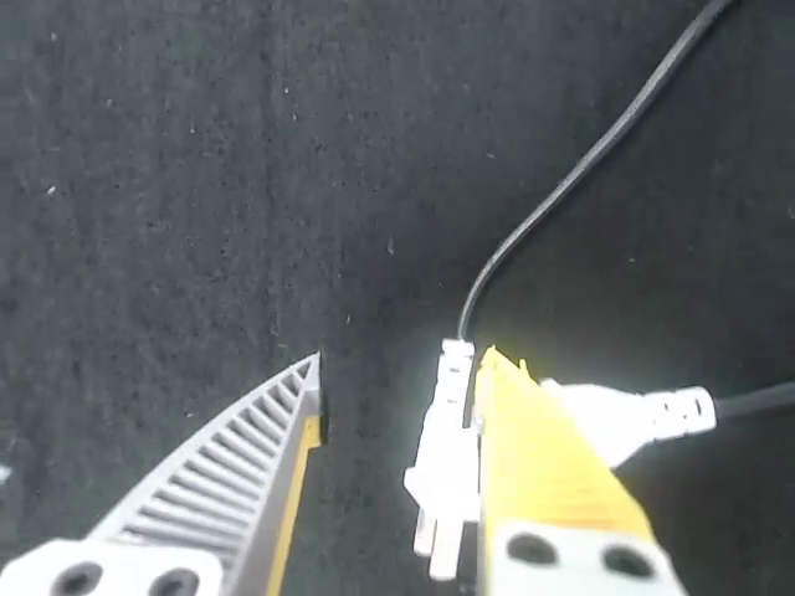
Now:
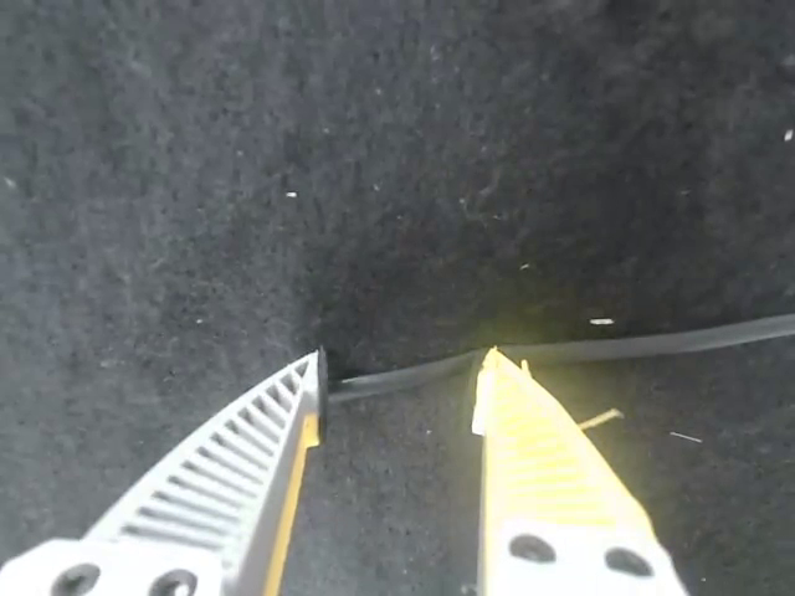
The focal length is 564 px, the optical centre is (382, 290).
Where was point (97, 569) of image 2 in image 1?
on the gripper
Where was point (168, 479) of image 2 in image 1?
on the gripper
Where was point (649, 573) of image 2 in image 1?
on the gripper
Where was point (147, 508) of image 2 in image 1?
on the gripper
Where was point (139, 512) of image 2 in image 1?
on the gripper
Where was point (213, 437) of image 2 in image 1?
on the gripper
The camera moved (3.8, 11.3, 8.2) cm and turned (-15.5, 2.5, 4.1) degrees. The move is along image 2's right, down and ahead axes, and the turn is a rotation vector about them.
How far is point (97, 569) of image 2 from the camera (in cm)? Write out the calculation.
Match in image 1: it moves with the camera, so can't triangulate
Depth ≈ 6.8 cm
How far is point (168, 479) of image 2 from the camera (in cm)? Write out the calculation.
Match in image 1: it moves with the camera, so can't triangulate
Depth ≈ 8.7 cm
